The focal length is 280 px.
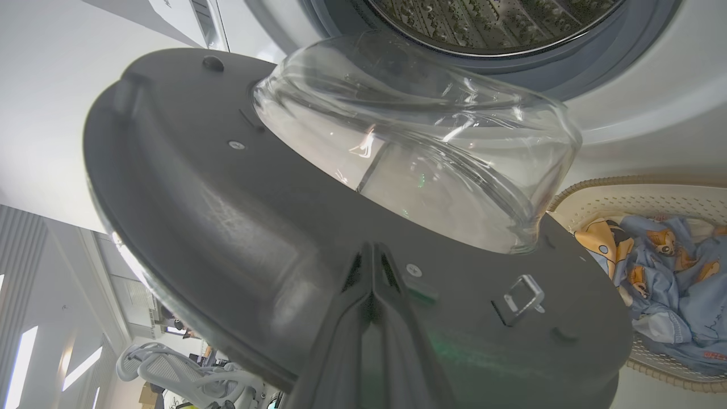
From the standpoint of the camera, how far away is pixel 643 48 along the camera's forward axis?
0.666ft

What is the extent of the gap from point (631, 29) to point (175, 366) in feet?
5.698

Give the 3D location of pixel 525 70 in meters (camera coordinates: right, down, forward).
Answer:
(0.216, -0.175, 0.355)

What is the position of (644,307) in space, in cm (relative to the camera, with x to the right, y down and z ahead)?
(38.1, 13.8, 35.2)

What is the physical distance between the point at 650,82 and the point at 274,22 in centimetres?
38.3

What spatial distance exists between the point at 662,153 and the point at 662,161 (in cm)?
2.1

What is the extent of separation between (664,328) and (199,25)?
2.368 feet

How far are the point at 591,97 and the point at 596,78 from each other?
1.42 inches

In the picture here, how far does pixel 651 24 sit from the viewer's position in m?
0.180

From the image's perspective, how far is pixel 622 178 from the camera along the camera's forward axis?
377mm

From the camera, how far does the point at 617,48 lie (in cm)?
21.9

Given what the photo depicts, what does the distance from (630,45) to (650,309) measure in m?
0.348

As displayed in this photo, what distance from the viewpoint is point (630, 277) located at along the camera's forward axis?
36.2cm

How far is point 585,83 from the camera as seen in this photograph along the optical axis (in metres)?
0.268

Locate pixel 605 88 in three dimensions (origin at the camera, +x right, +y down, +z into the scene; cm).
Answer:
(24.3, -11.4, 26.3)

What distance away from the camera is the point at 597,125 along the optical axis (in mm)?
321

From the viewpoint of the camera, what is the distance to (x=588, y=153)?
0.363 m

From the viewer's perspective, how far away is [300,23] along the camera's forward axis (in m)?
0.310
